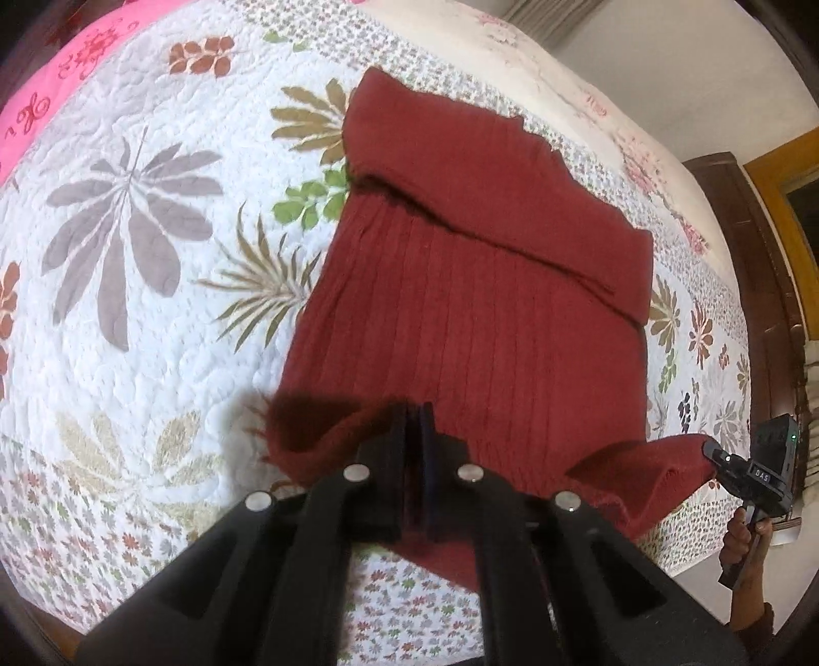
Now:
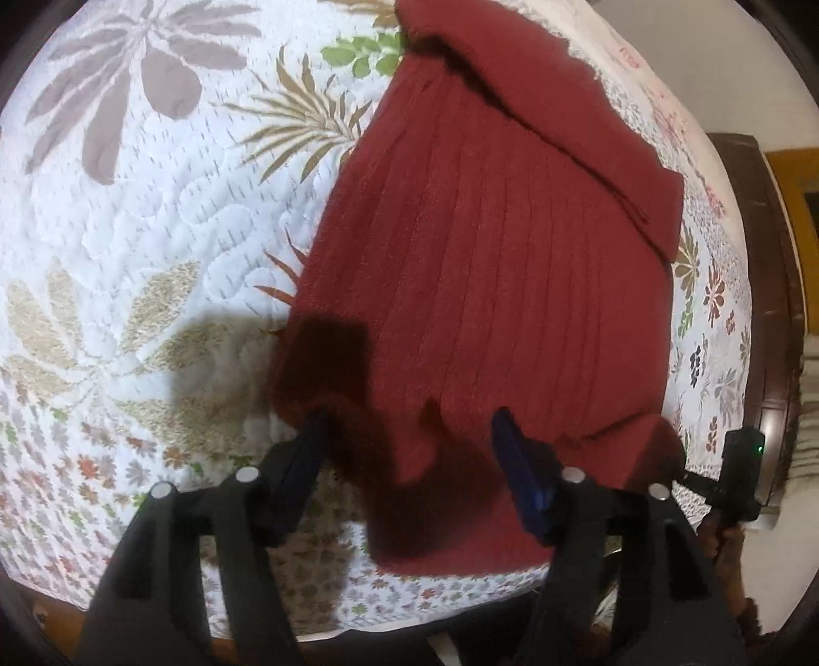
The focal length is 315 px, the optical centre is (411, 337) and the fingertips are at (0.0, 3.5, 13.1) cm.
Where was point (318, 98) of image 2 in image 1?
[272, 264]
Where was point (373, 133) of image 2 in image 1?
[322, 285]
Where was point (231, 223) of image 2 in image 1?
[218, 384]
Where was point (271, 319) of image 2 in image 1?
[255, 451]
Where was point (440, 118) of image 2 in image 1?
[381, 257]
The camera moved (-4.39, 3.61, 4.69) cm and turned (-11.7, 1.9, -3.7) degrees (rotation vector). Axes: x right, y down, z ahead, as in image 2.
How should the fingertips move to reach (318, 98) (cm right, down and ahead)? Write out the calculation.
Same point in image 1: (272, 264)
Lens distortion: too large to triangulate
Estimated depth ≈ 12.9 cm
Right of the camera ≈ -5.1 cm
Down from the camera ≈ -13.0 cm
Offset = (right, down, depth) − fingertips = (-5.1, -13.0, 12.9) − (0.0, 3.5, 13.1) = (-5.1, -16.5, -0.2) cm
Between the fingers? no
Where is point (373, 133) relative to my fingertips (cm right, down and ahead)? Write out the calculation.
Same point in image 1: (322, 285)
Lens distortion: too large to triangulate
Estimated depth ≈ 14.5 cm
Right of the camera ≈ -2.0 cm
Down from the camera ≈ -11.2 cm
Offset = (right, down, depth) − fingertips = (-2.0, -11.2, 14.5) − (0.0, 3.5, 13.1) = (-2.0, -14.7, 1.4) cm
Between the fingers? no
